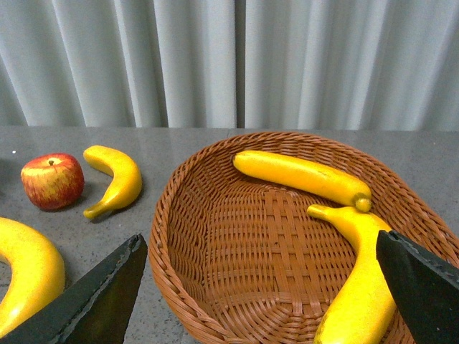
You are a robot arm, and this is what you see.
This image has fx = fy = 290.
(1) how far the banana basket at pixel x=163, y=237 from gripper fingers
Give it in inches.
Solution: ~6.0 inches
